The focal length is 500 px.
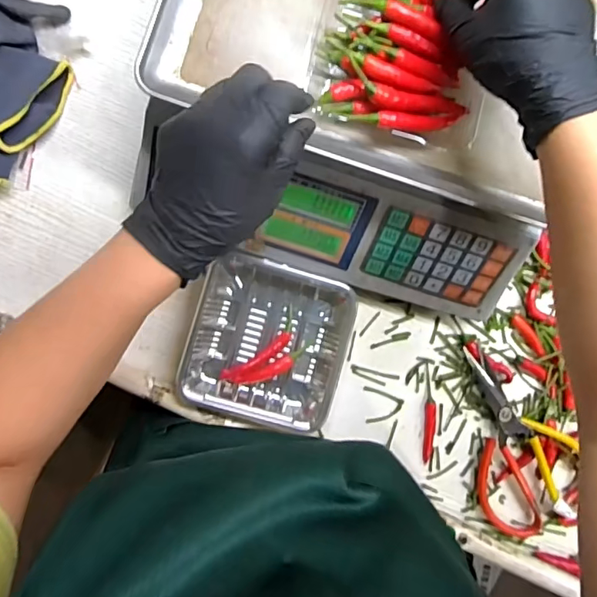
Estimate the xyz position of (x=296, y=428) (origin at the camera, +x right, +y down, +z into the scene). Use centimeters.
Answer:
(-0.2, 10.9, 44.5)

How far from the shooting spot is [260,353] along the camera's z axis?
1.479ft

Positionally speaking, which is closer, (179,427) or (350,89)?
(350,89)

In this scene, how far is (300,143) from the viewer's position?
0.31 metres

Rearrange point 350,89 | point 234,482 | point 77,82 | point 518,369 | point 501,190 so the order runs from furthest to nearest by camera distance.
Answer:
1. point 518,369
2. point 77,82
3. point 501,190
4. point 350,89
5. point 234,482

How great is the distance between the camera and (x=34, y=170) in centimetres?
44.8

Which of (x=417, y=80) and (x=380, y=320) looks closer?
(x=417, y=80)

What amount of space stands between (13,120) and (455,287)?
409mm

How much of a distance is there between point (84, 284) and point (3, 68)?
0.837ft

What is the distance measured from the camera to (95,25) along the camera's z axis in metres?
0.45

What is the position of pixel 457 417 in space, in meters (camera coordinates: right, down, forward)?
(0.152, 0.111, 0.494)

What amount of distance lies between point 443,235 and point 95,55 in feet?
1.18

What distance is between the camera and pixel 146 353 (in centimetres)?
46.9

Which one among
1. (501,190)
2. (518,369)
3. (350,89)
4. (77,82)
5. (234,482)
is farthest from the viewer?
(518,369)

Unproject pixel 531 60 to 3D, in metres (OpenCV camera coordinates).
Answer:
(0.128, -0.130, 0.259)

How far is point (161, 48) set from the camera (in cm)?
33.1

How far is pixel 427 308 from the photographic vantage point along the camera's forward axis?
0.48m

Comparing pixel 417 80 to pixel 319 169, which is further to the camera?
pixel 319 169

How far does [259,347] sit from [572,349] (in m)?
0.25

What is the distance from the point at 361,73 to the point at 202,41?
118 millimetres

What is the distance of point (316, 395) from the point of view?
0.46 metres

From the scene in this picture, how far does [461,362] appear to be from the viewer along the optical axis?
0.49 metres

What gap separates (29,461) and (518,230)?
0.39 metres
